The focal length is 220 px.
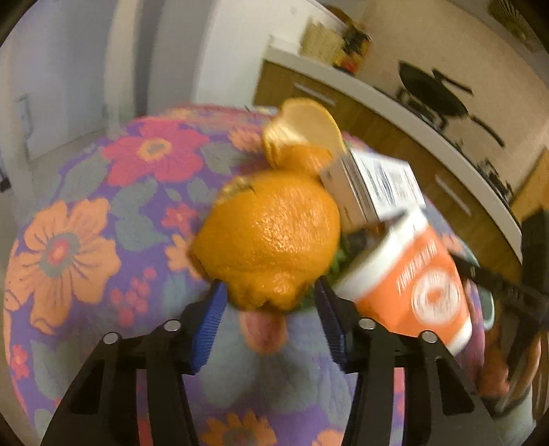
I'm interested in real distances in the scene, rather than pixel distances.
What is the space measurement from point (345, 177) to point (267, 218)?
71mm

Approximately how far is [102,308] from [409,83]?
2.948 ft

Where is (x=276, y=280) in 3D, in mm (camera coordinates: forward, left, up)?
(118, -1, -32)

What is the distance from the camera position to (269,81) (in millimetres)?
610

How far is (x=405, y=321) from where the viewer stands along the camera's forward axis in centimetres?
13.0

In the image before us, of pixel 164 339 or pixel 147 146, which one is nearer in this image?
pixel 164 339

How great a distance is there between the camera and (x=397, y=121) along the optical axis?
1.445ft

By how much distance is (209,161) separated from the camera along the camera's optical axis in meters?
0.215

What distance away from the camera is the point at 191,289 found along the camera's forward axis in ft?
0.418

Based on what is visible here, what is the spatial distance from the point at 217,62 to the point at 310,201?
56.5cm

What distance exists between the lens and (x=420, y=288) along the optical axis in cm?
13.5

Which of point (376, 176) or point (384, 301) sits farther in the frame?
point (376, 176)

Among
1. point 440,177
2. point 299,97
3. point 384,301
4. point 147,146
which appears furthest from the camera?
point 299,97

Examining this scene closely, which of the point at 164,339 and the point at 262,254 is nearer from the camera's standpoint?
the point at 164,339

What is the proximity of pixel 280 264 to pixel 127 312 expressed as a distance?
9.9cm

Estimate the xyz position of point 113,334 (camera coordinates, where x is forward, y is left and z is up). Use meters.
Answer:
(0.060, 0.063, -0.043)

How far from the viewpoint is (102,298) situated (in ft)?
0.330

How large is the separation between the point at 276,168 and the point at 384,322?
0.511 feet

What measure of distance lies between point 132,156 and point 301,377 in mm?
250

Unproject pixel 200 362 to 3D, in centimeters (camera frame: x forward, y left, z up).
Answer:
(6.7, 2.8, -5.2)

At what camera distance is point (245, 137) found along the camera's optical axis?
0.269 m

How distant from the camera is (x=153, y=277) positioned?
0.405ft

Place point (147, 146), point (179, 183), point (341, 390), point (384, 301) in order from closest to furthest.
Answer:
point (341, 390) → point (384, 301) → point (179, 183) → point (147, 146)
